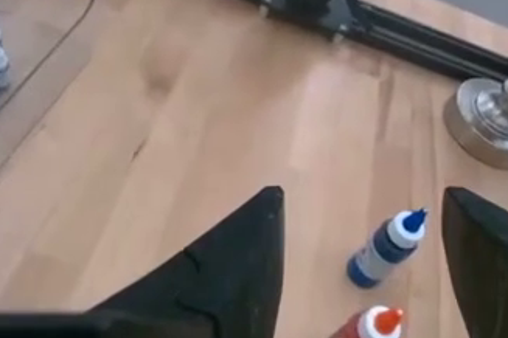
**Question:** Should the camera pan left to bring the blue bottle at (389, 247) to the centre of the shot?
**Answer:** no

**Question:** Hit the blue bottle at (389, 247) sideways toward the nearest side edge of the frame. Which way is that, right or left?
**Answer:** right

